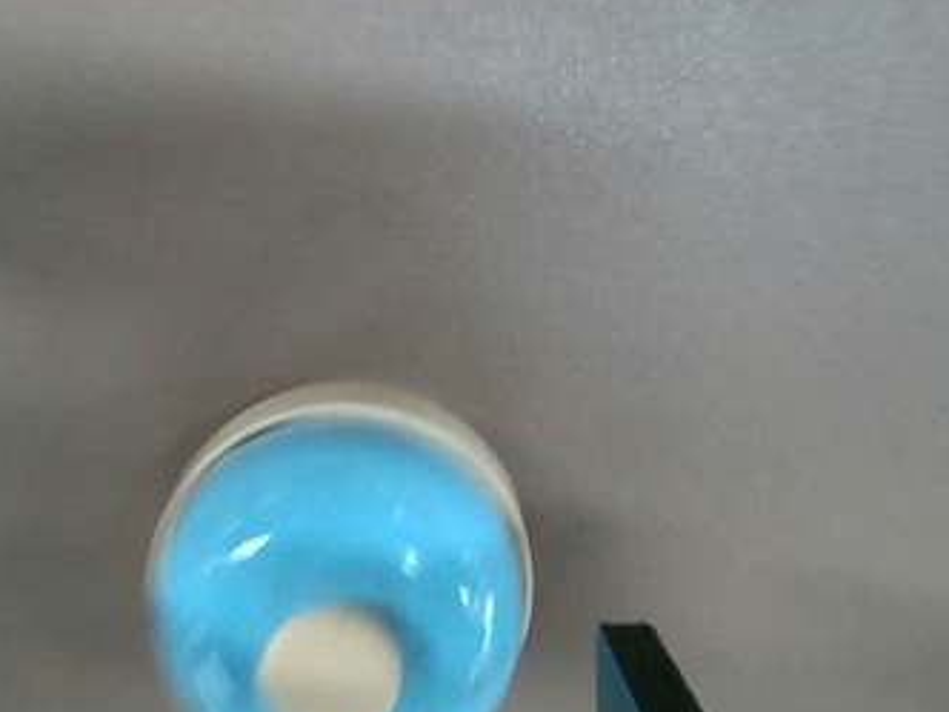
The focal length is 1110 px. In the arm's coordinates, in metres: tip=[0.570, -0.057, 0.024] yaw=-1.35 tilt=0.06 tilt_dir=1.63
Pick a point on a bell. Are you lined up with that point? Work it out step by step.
Bell: at (338, 593)
Going straight down, the gripper lands at: (271, 647)
Error right in the image ~ 0.011 m
Error up in the image ~ 0.011 m
Image right, in the arm's axes = (cos(yaw), sin(yaw)) = (cos(-1.35), sin(-1.35)) = (0.219, -0.976)
Image up, in the arm's axes = (-sin(yaw), cos(yaw)) = (0.976, 0.219)
Move = error right * image right + error up * image up = 0.011 * (0.219, -0.976) + 0.011 * (0.976, 0.219) = (0.013, -0.008) m
Target = tip + move = (0.570, -0.057) + (0.013, -0.008) = (0.583, -0.065) m
Length of the move = sqrt(0.013**2 + (-0.008)**2) = 0.015 m
Lined up (within 0.02 m)? 0.015 < 0.02, so yes
